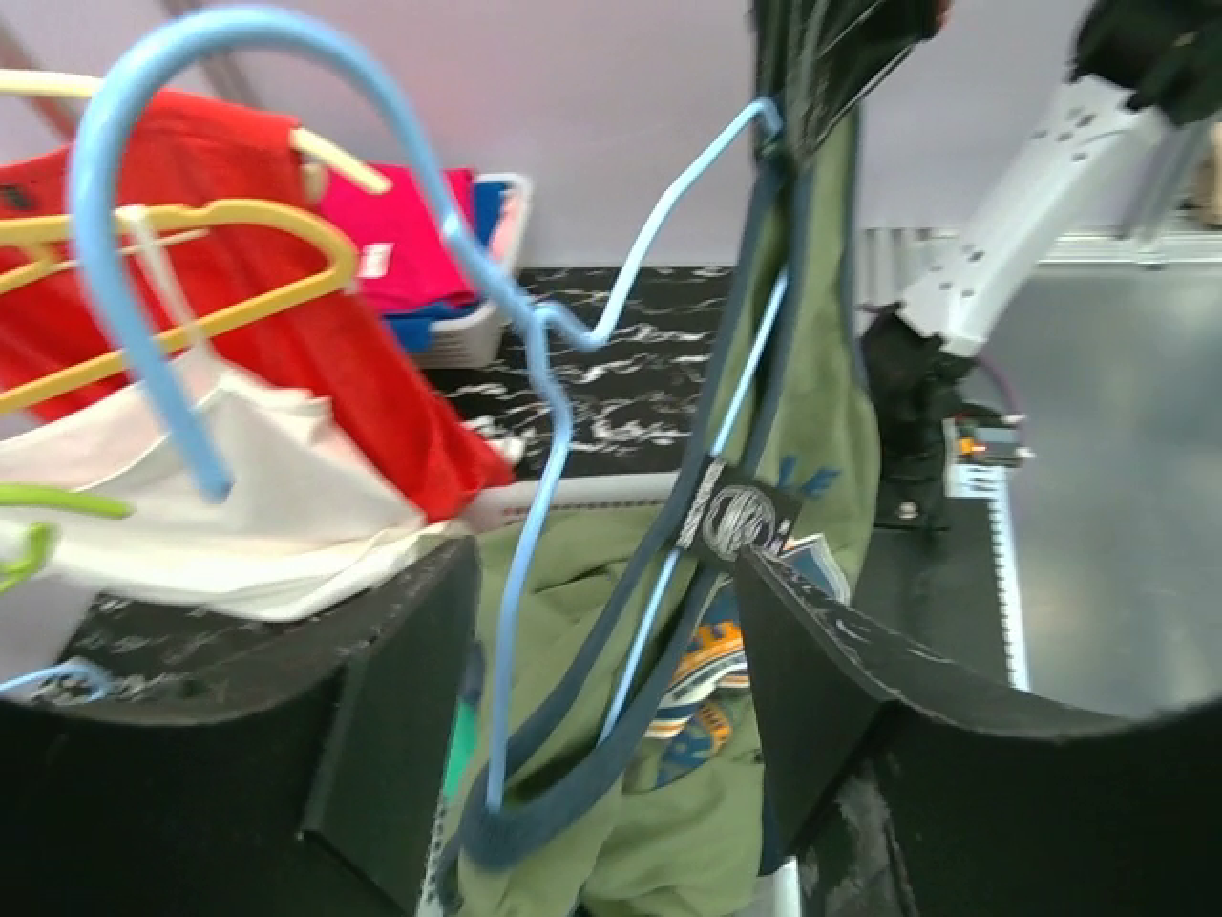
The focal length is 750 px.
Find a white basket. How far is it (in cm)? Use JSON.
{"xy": [464, 342], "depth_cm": 79.6}
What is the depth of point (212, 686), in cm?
7.3
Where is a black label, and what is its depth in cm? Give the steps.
Position in the image: (736, 514)
Edge pixels: (714, 566), (755, 480)
Apparent size = sqrt((755 - 714)**2 + (566 - 480)**2) = 95 px
True size ~ 3.5 cm
Depth = focal length * true size / apparent size = 750 * 3.5 / 95 = 27.6 cm
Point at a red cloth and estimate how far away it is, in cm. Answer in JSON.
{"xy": [197, 151], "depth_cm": 37.0}
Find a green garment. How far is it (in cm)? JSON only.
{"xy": [673, 851], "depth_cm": 40.3}
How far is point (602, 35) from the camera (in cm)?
76.4
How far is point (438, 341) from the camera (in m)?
0.781
